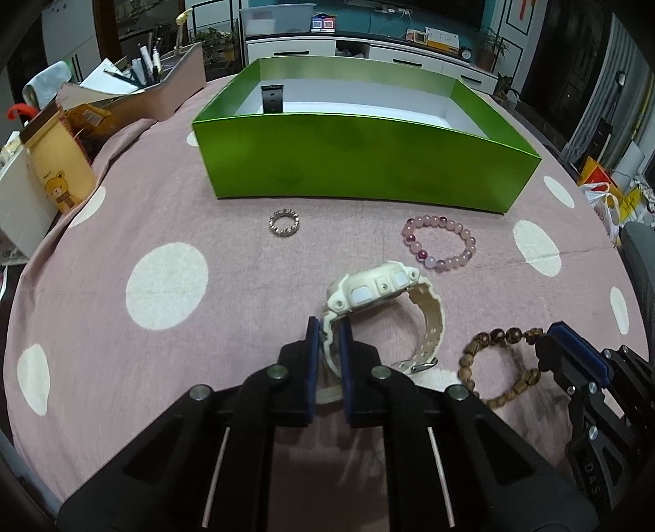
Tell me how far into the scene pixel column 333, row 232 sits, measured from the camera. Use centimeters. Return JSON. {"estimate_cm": 18.0}
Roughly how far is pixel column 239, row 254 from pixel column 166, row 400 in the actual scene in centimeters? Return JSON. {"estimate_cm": 10.9}
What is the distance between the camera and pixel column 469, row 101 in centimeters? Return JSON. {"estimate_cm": 23.5}
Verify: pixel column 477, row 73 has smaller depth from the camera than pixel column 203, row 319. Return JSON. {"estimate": false}
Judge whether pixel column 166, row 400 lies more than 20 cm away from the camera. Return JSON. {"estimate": false}
